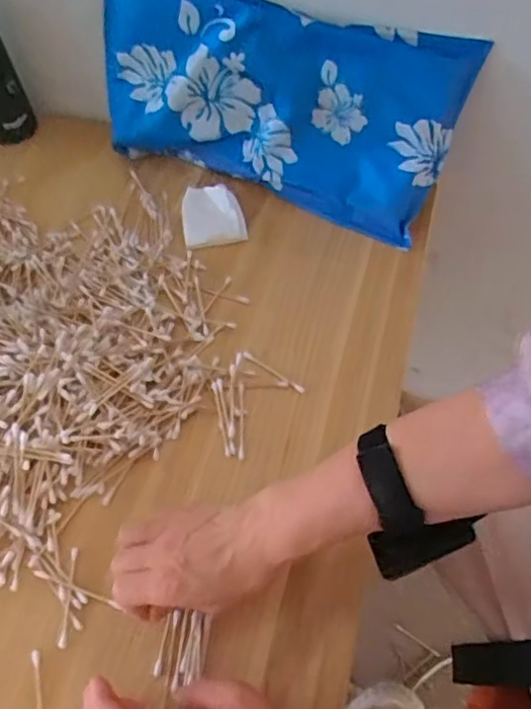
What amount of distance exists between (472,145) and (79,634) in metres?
0.595

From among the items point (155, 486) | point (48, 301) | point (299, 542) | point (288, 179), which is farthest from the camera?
point (288, 179)

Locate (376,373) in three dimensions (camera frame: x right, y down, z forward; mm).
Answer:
(105, 18, 576)

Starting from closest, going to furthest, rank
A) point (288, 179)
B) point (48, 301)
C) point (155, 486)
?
point (155, 486) → point (48, 301) → point (288, 179)

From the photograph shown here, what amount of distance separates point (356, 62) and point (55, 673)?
55.8cm

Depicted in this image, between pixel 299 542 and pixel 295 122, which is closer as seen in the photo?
pixel 299 542

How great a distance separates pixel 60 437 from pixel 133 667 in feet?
0.589

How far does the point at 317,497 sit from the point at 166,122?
459 millimetres

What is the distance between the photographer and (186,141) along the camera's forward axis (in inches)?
26.38

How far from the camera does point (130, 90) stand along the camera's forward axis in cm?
65.9

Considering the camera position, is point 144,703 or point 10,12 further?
point 10,12

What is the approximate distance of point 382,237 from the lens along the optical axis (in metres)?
0.626

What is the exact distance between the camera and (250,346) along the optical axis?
0.574 m

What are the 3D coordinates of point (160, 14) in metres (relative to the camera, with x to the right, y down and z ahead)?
(-0.102, -0.330, 0.598)

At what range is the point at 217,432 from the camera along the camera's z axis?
53.4cm

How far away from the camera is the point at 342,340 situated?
0.590 meters

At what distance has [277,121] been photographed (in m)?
0.625

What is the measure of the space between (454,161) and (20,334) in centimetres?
49.5

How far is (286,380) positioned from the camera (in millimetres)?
551

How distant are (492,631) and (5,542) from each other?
1.265 feet

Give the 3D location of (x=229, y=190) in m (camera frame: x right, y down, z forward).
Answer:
(-0.038, -0.173, 0.651)

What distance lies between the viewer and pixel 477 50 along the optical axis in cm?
54.3

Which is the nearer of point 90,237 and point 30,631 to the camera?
point 30,631
